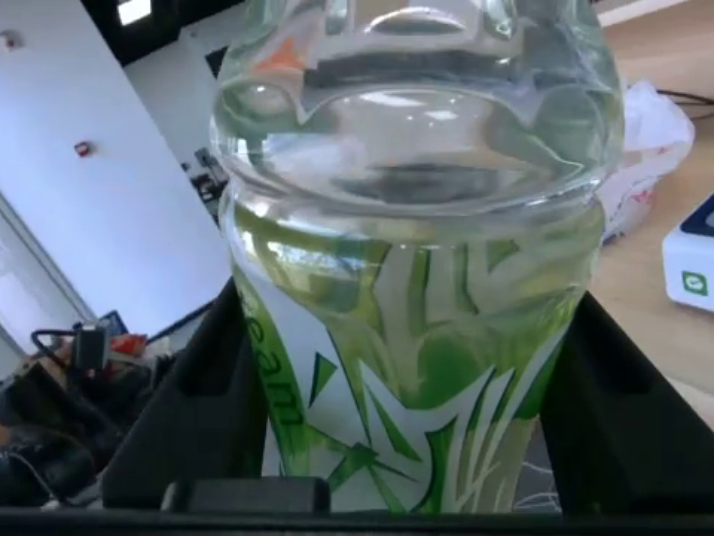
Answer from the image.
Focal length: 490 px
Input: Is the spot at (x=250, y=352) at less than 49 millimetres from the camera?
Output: No
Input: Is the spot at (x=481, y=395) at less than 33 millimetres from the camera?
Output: No
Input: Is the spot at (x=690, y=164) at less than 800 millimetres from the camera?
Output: Yes
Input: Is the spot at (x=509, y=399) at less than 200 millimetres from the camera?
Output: Yes
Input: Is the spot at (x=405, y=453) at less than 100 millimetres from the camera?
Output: Yes
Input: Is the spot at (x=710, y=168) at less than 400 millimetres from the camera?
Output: No
